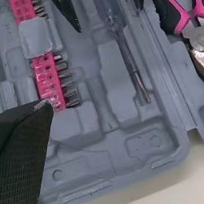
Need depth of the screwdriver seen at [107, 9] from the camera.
23.9 centimetres

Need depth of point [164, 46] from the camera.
21.7 centimetres

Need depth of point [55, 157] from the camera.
22.0 centimetres

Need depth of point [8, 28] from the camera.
25.7 centimetres

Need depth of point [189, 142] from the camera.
19.6 centimetres

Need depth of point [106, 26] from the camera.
23.8 centimetres

